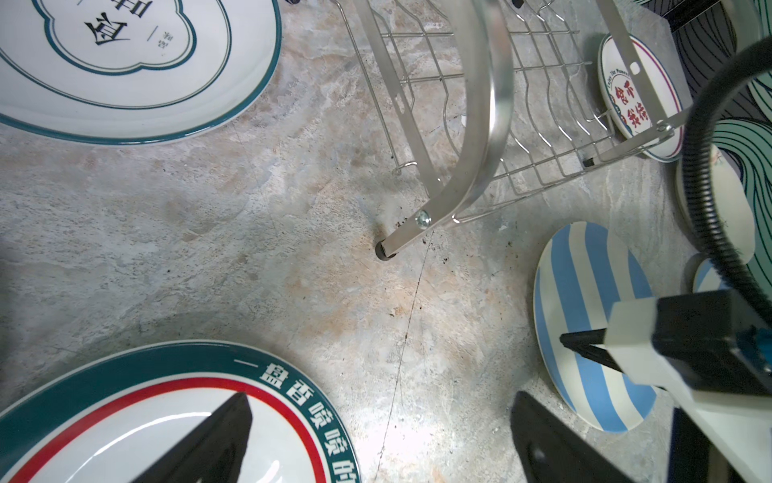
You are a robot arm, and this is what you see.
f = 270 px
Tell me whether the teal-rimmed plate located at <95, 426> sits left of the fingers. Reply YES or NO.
YES
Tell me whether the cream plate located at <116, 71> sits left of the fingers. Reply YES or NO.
YES
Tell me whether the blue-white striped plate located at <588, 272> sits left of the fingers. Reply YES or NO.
NO
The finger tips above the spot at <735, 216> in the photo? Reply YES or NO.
NO
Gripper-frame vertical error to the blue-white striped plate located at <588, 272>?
down 0.070 m
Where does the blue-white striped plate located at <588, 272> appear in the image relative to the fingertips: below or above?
above
